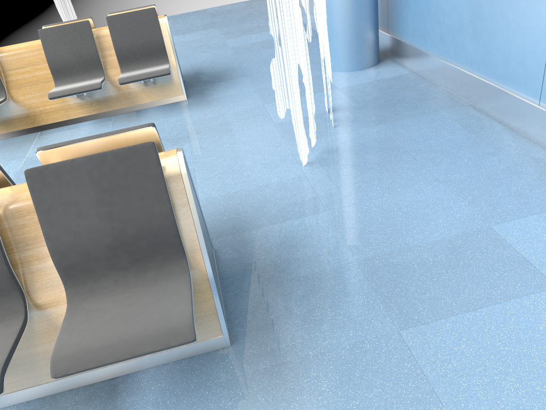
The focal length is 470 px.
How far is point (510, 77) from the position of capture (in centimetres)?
327

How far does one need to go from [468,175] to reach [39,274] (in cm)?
242

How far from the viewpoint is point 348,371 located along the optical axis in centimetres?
186

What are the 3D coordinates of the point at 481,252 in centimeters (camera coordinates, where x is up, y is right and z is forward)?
(-23, 102, 233)

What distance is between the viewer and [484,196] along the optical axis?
272cm

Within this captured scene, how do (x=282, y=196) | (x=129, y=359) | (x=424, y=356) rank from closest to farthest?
(x=129, y=359) < (x=424, y=356) < (x=282, y=196)

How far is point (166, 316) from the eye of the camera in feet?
5.54

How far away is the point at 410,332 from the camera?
77.9 inches

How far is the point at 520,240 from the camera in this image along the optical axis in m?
2.36

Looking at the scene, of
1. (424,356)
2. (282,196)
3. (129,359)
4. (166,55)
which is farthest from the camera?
(166,55)

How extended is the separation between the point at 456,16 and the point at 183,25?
19.0ft

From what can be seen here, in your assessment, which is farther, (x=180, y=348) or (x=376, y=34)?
(x=376, y=34)

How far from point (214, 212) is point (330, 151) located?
40.4 inches

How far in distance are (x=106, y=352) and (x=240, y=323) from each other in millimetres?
703

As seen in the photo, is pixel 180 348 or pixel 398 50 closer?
pixel 180 348

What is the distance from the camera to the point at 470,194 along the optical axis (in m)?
2.75

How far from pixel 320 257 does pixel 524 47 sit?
6.51 ft

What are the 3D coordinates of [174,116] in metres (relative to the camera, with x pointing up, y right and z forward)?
(0.86, -0.96, 4.58)

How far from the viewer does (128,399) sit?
1.91 m

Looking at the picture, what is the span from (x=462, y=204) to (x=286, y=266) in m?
1.08

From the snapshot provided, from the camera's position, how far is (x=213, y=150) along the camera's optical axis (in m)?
3.79

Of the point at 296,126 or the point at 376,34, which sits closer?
the point at 296,126

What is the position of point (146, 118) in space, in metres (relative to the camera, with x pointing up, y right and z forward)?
(0.84, -1.24, 4.64)
